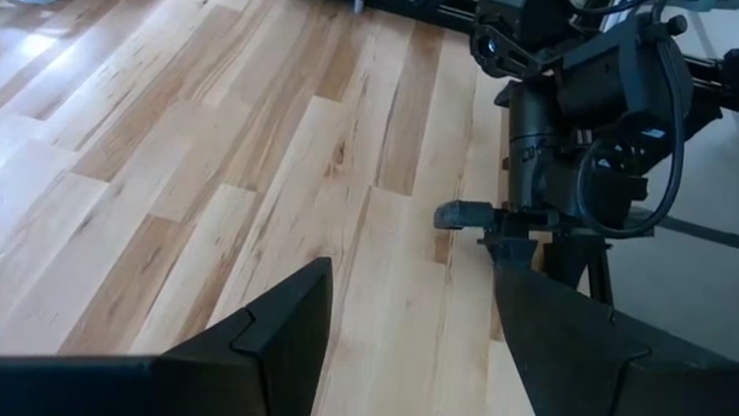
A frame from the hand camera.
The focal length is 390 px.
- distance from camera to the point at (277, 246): 34.2 cm
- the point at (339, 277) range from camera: 33.5 cm
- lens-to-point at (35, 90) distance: 39.3 cm
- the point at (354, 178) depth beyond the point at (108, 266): 8.4 cm
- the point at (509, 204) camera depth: 32.3 cm
